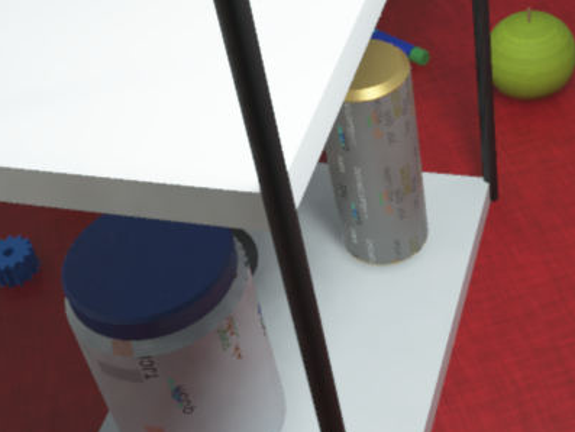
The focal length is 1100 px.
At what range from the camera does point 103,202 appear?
0.356 m

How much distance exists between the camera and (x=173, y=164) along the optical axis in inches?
13.60

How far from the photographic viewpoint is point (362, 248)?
0.652 m

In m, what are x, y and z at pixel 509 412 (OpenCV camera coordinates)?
(0.119, 0.105, 0.594)

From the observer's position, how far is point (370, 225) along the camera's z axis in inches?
24.99

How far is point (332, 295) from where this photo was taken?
25.69 inches

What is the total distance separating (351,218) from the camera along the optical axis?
2.095 feet

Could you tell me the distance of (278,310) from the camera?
651 mm

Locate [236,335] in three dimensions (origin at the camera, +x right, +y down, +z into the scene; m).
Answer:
(-0.023, 0.055, 0.512)

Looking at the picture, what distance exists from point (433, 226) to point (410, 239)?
0.036m

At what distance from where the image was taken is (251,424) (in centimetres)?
55.1
